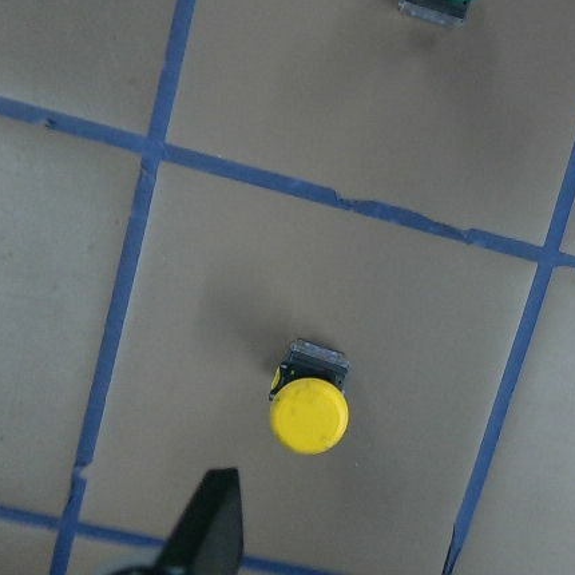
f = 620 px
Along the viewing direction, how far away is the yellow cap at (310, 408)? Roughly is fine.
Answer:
The yellow cap at (310, 408) sits about 30 centimetres away.
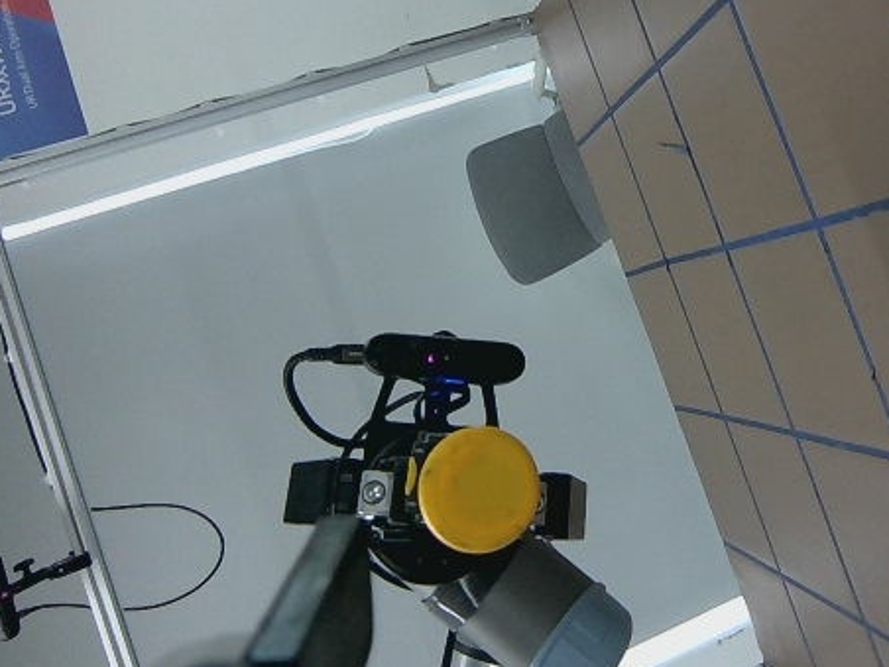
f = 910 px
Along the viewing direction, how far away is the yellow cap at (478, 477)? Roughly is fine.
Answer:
The yellow cap at (478, 477) sits about 30 centimetres away.
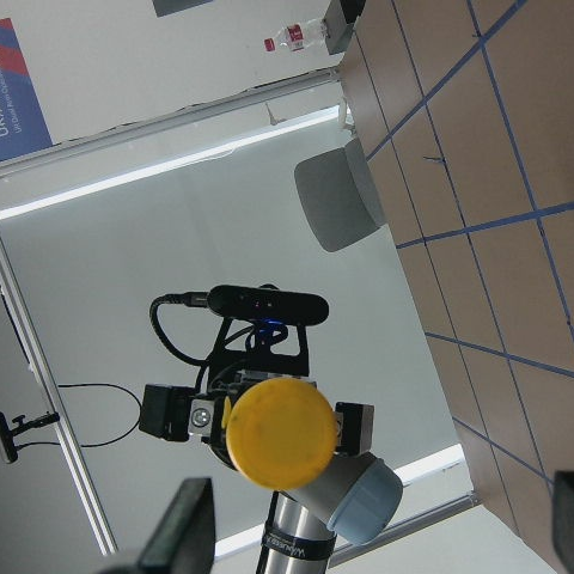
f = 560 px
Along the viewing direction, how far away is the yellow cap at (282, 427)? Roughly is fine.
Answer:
The yellow cap at (282, 427) sits about 20 centimetres away.
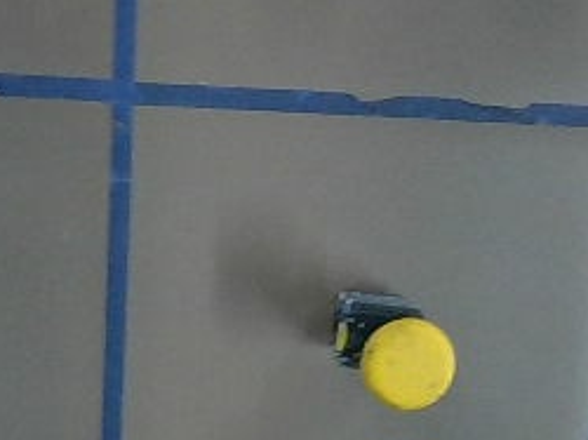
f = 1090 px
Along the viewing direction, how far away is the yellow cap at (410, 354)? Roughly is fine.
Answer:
The yellow cap at (410, 354) sits about 44 centimetres away.
